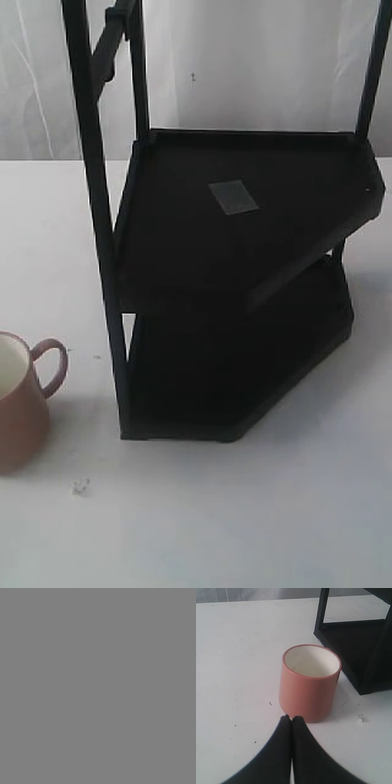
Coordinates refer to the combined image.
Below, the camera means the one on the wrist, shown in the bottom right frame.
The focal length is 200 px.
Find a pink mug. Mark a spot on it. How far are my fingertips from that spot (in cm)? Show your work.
Where the fingertips would meet: pixel (291, 730), depth ≈ 12.0 cm
Pink mug: pixel (309, 683), depth ≈ 24.6 cm
Ahead = object depth - fingertip depth = 24.6 - 12.0 = 12.6 cm
Right of the fingertips ≈ 2.4 cm
Down from the fingertips ≈ -2.4 cm
Total distance = √(ahead² + right² + down²) = √(12.6² + 2.4² + (-2.4)²) = 13.0 cm
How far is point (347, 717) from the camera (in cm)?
30.9
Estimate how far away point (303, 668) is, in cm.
32.3
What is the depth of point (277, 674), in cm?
38.2
